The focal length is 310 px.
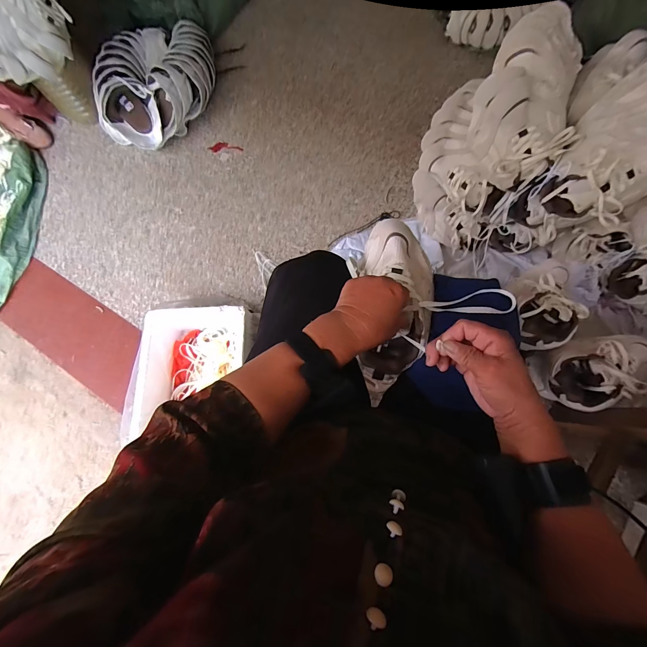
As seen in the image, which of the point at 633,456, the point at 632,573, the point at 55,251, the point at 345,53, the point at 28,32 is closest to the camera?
the point at 632,573

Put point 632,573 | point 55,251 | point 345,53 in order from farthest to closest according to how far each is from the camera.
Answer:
point 345,53
point 55,251
point 632,573

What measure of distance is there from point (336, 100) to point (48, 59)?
82.0cm

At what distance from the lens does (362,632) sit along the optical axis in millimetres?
162

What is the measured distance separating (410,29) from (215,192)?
36.72 inches

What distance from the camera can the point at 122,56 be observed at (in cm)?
100.3

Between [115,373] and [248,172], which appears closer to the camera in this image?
[115,373]

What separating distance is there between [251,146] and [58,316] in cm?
82.2

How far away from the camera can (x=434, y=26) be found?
1130mm

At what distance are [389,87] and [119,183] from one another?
1.00 m

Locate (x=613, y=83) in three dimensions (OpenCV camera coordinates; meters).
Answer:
(0.544, -0.452, 0.590)

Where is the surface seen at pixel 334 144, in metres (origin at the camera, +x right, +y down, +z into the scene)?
(0.038, -0.600, 1.054)

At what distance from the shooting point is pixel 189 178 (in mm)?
1065

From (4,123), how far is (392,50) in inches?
53.77

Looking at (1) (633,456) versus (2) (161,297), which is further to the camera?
(2) (161,297)

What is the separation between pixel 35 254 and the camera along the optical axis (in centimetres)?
102.3

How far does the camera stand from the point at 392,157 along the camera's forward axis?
1.03 m

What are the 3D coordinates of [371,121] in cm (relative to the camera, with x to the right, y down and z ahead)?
(16.4, -68.9, 106.9)

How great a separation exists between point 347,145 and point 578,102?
62.2 cm

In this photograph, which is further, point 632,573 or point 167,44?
point 167,44

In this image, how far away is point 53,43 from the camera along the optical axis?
81.1 cm

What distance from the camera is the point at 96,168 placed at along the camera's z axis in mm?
1097

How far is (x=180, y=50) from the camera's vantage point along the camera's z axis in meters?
1.01
